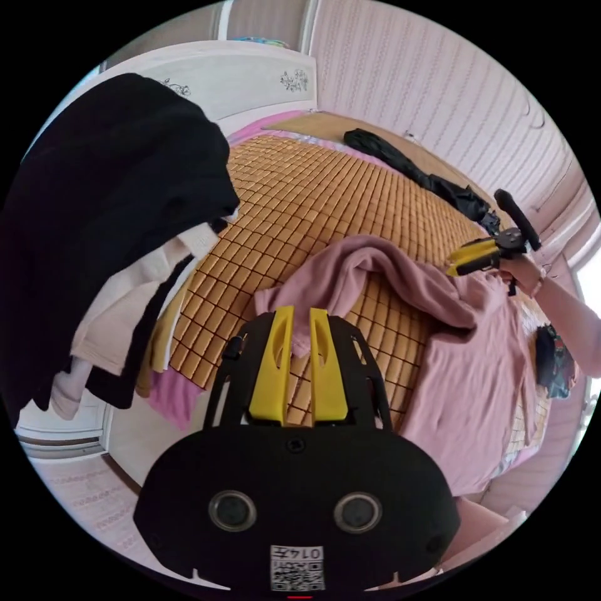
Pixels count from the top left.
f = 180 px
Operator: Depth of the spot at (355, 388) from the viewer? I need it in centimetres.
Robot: Estimated at 6.9 centimetres.
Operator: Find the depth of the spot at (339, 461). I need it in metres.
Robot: Its depth is about 0.041 metres.
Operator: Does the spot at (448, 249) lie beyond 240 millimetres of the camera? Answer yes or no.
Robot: yes
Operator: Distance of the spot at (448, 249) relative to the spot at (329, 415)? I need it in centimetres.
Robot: It comes to 57.4 centimetres.
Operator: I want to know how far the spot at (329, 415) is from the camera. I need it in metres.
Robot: Somewhere near 0.060 metres.
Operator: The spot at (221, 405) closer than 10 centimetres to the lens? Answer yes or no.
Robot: yes
